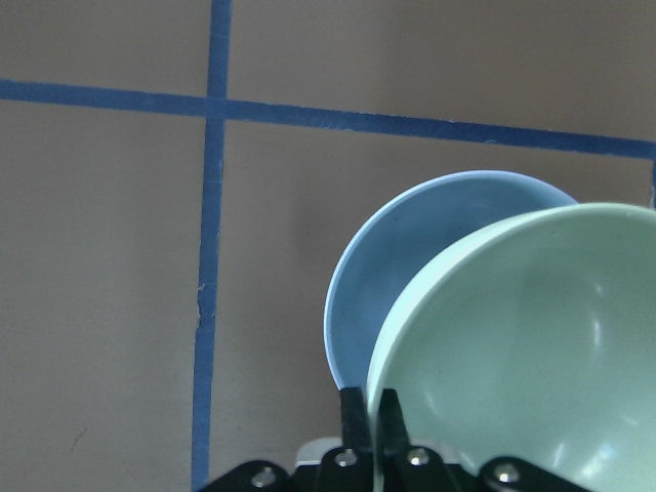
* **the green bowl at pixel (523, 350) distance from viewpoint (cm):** 18.6
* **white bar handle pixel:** Not in the image
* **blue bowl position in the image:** (410, 261)
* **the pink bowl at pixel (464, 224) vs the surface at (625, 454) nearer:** Not in the image
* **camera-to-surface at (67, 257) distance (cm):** 25.3
